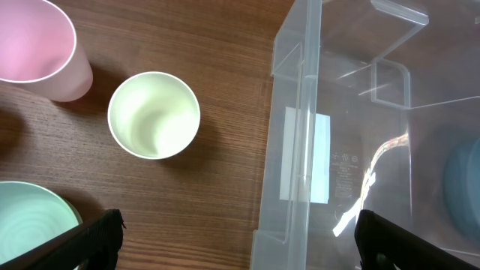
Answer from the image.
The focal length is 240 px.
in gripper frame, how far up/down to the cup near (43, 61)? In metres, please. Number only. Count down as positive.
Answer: -0.029
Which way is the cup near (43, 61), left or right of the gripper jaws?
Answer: left
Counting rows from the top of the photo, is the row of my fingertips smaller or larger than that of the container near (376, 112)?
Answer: larger
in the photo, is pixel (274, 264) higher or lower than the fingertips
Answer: lower
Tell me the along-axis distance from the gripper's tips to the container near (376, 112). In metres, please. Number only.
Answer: 0.279
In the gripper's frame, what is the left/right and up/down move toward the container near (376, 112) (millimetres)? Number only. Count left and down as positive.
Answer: [-209, 60]
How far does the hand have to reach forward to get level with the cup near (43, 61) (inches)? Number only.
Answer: 7.9
